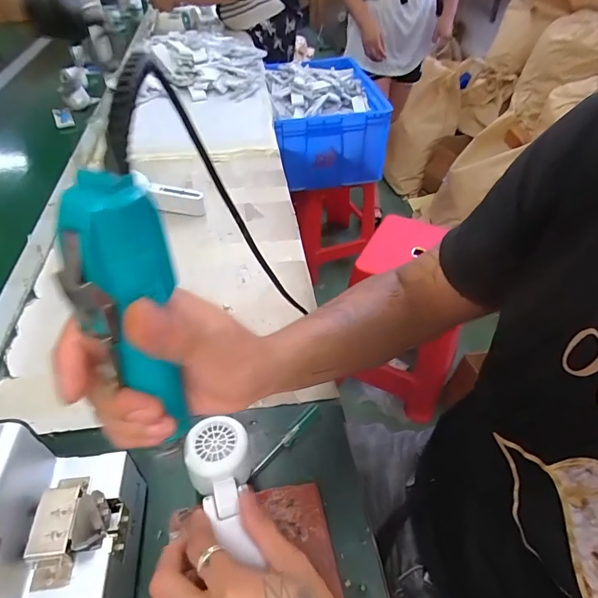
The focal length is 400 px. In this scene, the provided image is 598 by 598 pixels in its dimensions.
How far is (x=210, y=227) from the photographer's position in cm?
70.0

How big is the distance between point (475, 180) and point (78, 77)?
1412mm

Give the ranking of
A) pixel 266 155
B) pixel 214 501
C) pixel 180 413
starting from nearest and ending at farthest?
pixel 180 413
pixel 214 501
pixel 266 155

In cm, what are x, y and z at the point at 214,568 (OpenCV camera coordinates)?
(-5.5, 17.5, 25.9)

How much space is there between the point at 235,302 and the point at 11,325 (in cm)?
30.0

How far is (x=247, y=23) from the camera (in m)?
1.60

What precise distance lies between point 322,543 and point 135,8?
2381mm

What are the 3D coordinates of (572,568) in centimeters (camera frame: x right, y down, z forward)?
(17.9, 17.6, 26.1)

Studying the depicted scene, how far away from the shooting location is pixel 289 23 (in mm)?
1697

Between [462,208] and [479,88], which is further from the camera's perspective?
[479,88]

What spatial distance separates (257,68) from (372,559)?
1.37 m

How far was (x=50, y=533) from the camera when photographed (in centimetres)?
27.3

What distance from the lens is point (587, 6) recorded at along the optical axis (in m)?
1.76

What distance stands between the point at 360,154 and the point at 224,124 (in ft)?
1.44

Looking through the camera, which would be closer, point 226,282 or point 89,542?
point 89,542

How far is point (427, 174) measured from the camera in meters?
2.17

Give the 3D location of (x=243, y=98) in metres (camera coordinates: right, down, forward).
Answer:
(-0.154, -0.559, 1.114)

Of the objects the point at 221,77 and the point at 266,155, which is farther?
the point at 221,77

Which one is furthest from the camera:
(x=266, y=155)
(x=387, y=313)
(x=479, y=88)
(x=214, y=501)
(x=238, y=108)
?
(x=479, y=88)

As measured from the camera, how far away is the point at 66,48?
1538 mm

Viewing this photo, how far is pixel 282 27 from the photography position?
1.66 m

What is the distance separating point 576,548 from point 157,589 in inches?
10.83

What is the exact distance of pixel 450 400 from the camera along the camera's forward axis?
1.09 meters
